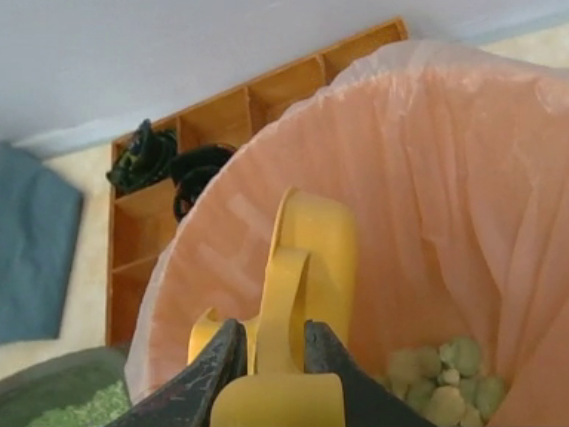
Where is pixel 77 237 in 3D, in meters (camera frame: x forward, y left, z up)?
(0.695, 0.246, -0.030)

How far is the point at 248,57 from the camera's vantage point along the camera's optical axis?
65.8cm

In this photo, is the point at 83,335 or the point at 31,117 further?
the point at 31,117

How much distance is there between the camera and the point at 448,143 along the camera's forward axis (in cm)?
29.2

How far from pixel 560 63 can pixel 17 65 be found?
23.18 inches

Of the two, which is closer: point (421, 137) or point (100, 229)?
point (421, 137)

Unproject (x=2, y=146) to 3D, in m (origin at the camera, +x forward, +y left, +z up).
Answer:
(0.813, 0.390, 0.092)

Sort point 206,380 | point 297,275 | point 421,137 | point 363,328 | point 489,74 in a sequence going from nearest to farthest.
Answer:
point 206,380 < point 297,275 < point 489,74 < point 421,137 < point 363,328

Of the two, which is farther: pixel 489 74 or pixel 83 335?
pixel 83 335

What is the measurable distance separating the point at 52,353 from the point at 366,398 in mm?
607

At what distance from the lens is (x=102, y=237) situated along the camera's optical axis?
0.678m

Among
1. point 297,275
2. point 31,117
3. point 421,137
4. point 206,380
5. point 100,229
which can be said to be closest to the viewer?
point 206,380

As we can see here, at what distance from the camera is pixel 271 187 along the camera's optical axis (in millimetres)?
314

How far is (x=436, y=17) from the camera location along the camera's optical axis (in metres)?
0.594

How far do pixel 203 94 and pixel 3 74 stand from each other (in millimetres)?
238

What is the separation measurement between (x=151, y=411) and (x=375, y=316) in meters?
0.322

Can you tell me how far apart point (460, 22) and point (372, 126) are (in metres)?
0.360

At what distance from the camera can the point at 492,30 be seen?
1.946 ft

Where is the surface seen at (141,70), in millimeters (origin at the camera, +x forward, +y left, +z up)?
(687, 165, 165)

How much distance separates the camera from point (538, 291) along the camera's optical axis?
32.4 cm

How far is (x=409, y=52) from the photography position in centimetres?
28.5

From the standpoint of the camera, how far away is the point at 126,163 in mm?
617

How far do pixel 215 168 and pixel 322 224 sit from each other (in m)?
0.376
